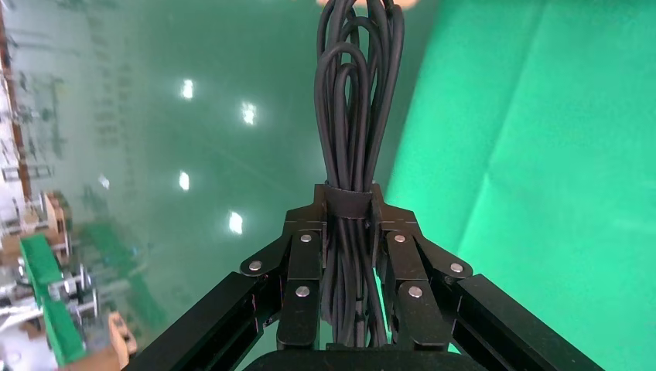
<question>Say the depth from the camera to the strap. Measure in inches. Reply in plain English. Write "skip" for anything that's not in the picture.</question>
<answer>The camera sees the strap at a depth of 5.8 inches.</answer>
